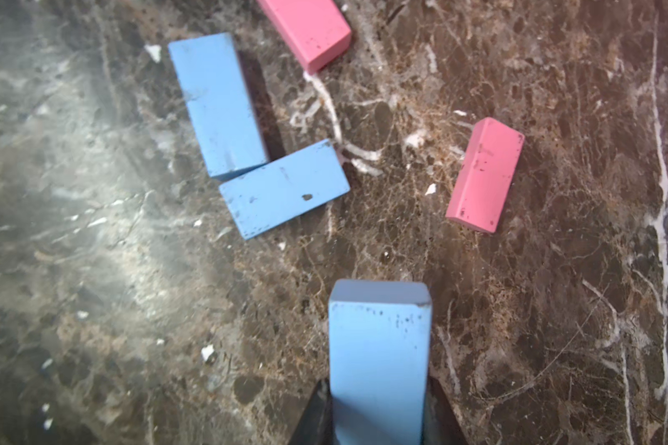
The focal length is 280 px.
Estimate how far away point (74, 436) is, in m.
0.143
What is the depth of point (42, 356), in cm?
13.8
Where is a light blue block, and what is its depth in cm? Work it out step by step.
Location: (381, 314)
Edge pixels: (330, 377), (427, 377)
Size in the image = 427 - 330 = 97 px
Real size ≈ 2.8 cm
Depth = focal length * real size / size in the image = 280 * 2.8 / 97 = 8.1 cm
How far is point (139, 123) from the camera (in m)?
0.142
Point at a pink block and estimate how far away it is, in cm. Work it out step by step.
Location: (497, 142)
Edge pixels: (469, 227), (502, 124)
Size in the image = sqrt((502 - 469)^2 + (227 - 124)^2) = 108 px
Real size ≈ 6.2 cm
Depth = focal length * real size / size in the image = 280 * 6.2 / 108 = 16.1 cm
